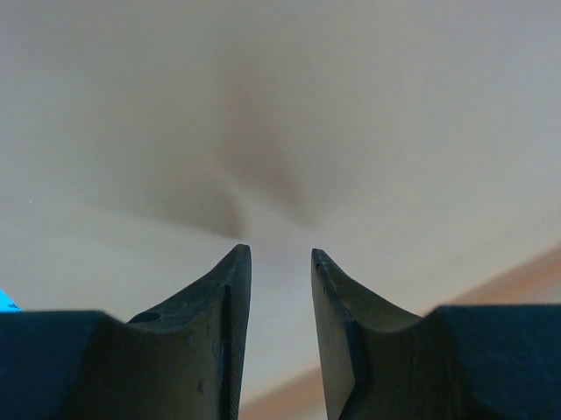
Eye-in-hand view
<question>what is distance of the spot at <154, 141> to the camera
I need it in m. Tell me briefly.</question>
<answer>The distance between the lens and the spot at <154, 141> is 0.134 meters.</answer>
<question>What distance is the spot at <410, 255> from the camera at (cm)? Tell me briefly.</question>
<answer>In camera coordinates, the spot at <410, 255> has a depth of 18.5 centimeters.</answer>
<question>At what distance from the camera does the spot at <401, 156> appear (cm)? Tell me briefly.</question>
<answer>Along the camera's viewing axis, the spot at <401, 156> is 16.3 centimeters out.</answer>
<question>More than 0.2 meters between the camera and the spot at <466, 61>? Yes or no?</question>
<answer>No.</answer>
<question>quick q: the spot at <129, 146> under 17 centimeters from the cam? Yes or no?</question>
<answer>Yes.</answer>
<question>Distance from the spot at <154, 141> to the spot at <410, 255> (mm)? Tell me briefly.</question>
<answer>Measured point to point, the spot at <410, 255> and the spot at <154, 141> are 141 millimeters apart.</answer>
